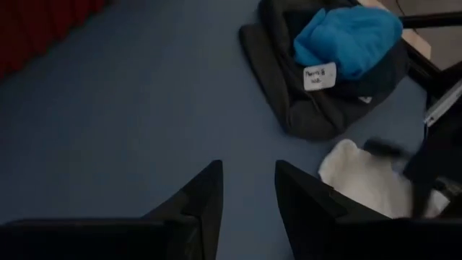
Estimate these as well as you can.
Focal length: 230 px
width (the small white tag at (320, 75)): 4.7 centimetres.
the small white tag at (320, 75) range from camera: 36.1 centimetres.
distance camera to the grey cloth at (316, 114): 36.6 centimetres.
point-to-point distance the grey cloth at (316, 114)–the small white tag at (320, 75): 6.0 centimetres.
